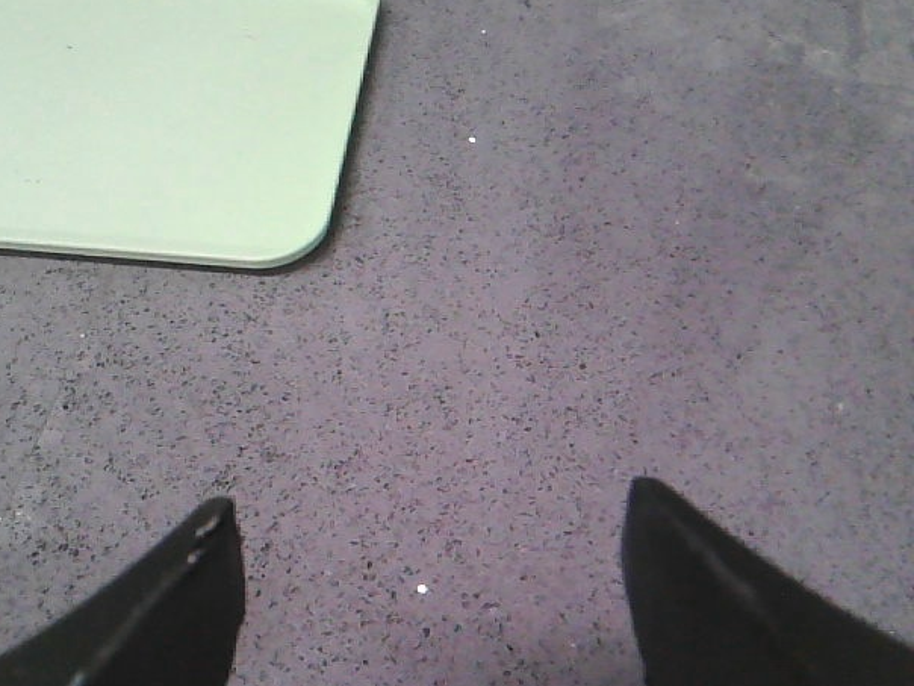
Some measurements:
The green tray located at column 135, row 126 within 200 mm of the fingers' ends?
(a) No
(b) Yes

a

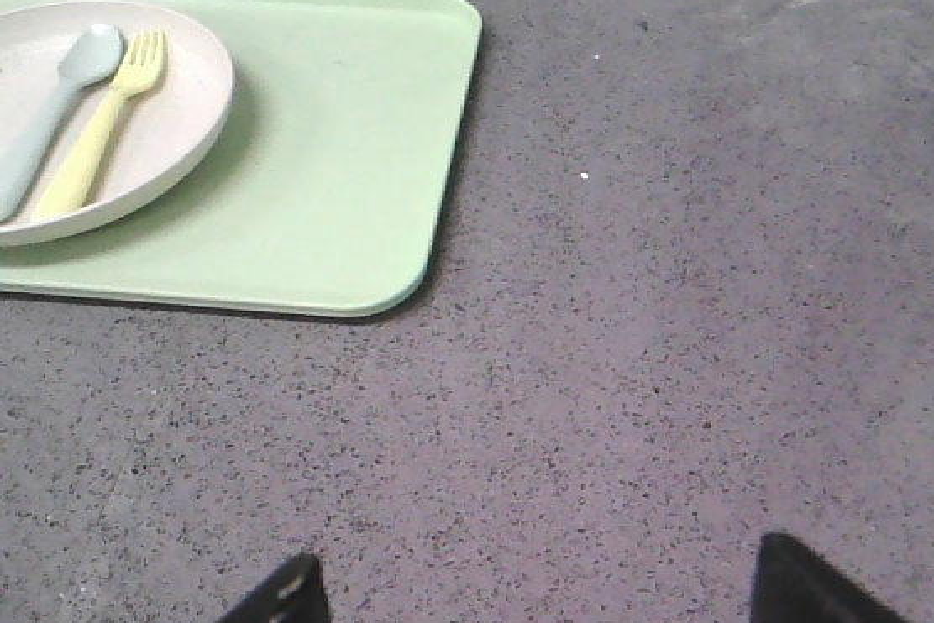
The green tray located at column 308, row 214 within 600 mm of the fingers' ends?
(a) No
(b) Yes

b

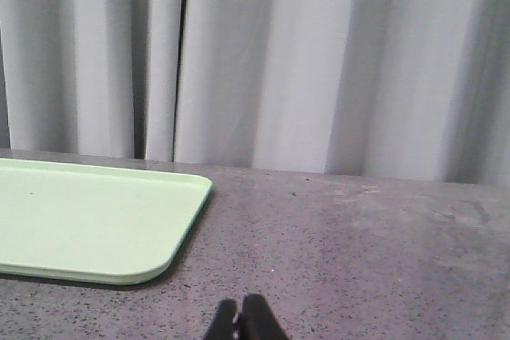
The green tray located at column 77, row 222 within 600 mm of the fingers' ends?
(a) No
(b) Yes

b

